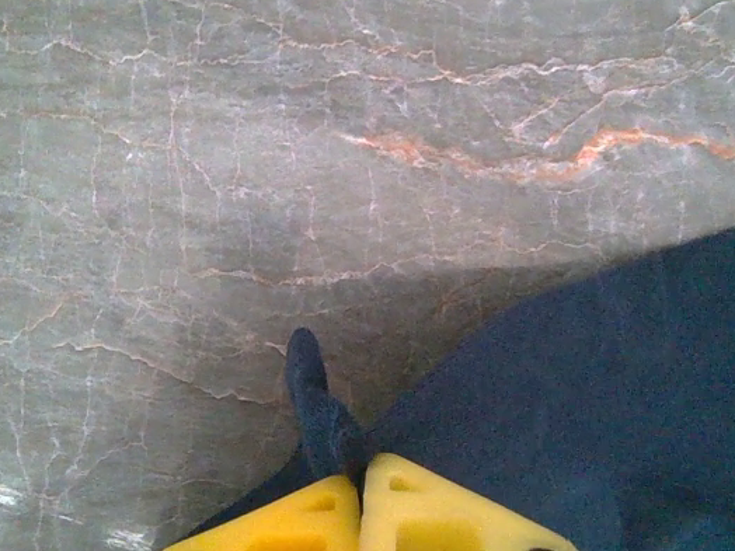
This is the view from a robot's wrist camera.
direct distance the surface at (707, 114)–the surface at (41, 45): 9.8 inches
direct distance the surface at (606, 175)–the surface at (118, 442): 8.2 inches
direct distance the surface at (452, 337)–the surface at (605, 247): 2.8 inches
distance camera to the surface at (606, 175): 8.6 inches
